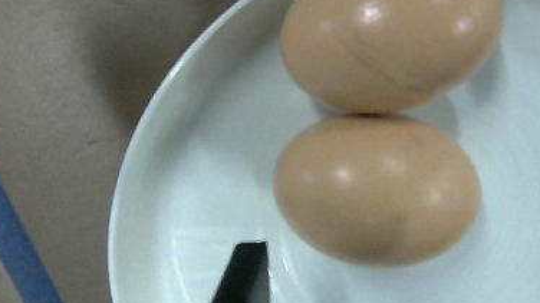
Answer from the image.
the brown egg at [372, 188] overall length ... 2 in
